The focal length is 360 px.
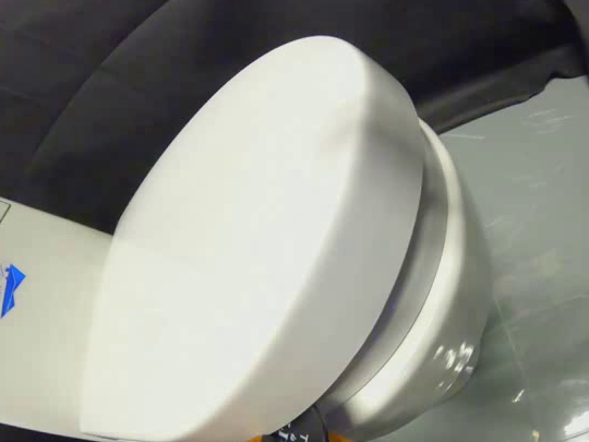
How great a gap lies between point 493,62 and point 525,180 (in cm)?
34.8

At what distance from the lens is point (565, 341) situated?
0.284m

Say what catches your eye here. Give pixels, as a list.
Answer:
- bowl (433, 327)

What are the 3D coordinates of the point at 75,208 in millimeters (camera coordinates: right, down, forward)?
(-570, -67, 823)

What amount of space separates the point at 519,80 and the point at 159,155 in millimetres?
760

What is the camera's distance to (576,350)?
268mm

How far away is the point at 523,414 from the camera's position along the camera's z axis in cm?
26.9

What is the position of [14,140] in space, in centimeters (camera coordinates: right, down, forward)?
(-62.8, -26.3, 62.0)

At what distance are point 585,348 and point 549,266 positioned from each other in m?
0.122

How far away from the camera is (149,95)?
617mm

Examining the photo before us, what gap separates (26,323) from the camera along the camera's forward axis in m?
0.365

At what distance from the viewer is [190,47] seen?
54.9 cm

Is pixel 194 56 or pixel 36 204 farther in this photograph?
pixel 36 204

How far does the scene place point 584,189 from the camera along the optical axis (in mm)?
358

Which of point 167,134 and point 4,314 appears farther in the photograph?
point 167,134

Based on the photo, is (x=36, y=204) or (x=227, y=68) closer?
(x=227, y=68)

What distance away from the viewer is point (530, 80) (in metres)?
0.532

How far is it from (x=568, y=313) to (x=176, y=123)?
0.740 meters
